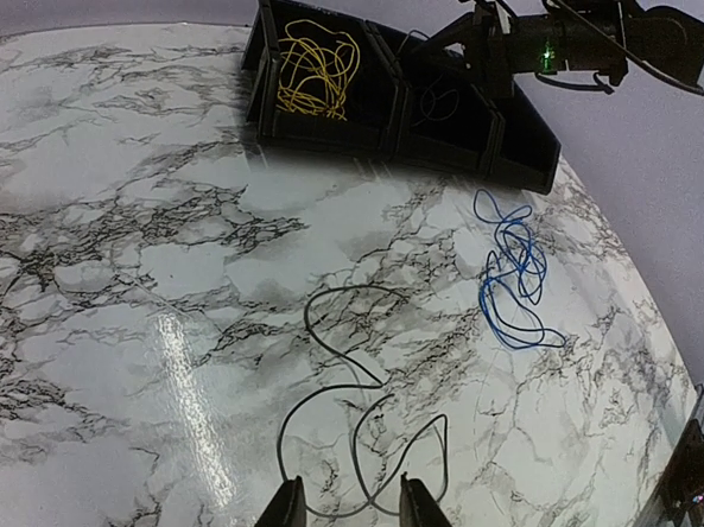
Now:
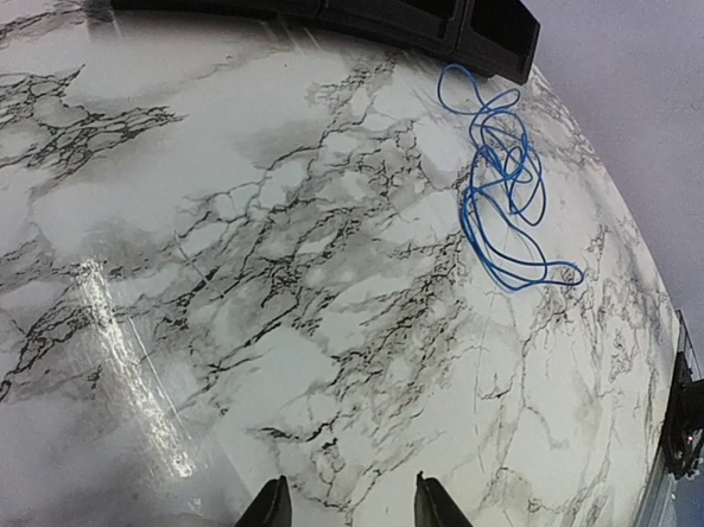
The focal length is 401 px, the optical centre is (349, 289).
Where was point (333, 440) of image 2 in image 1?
[380, 415]
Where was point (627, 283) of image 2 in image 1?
[634, 354]
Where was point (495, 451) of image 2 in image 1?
[487, 449]
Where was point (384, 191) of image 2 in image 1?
[427, 279]
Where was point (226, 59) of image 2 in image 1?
[332, 187]
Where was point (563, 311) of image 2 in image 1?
[558, 368]
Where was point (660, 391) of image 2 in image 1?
[661, 446]
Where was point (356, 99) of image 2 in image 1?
[415, 215]
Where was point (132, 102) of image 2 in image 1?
[279, 213]
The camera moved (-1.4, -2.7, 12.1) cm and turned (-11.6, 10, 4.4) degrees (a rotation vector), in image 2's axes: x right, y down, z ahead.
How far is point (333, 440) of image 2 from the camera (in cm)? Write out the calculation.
Same point in image 1: (380, 415)
Lens distortion: too large to triangulate
Depth by eye ≈ 14.1 cm
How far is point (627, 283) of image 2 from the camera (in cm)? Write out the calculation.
Same point in image 1: (634, 354)
Lens distortion: too large to triangulate
Depth by eye ≈ 36.6 cm
